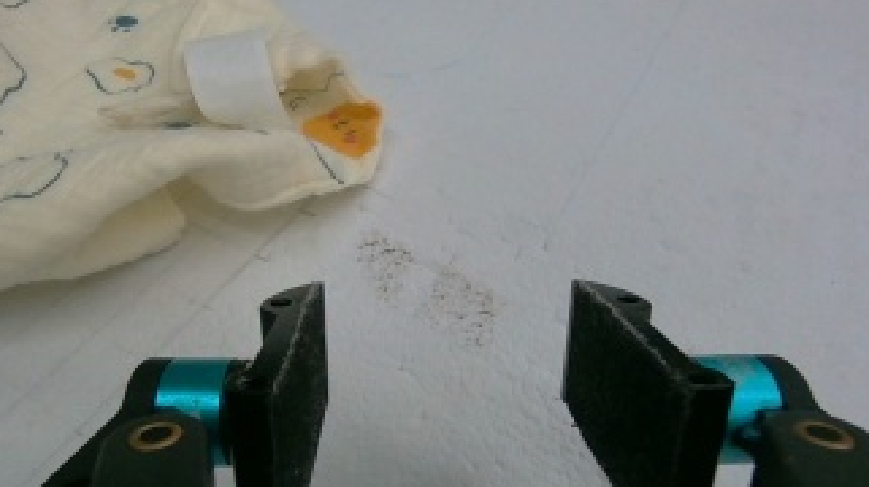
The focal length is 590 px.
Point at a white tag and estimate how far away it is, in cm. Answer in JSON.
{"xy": [226, 58], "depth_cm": 20.5}
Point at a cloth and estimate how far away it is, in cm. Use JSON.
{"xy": [14, 125], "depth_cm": 21.1}
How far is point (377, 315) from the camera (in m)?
0.17
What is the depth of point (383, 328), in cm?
16.9
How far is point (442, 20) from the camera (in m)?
0.28
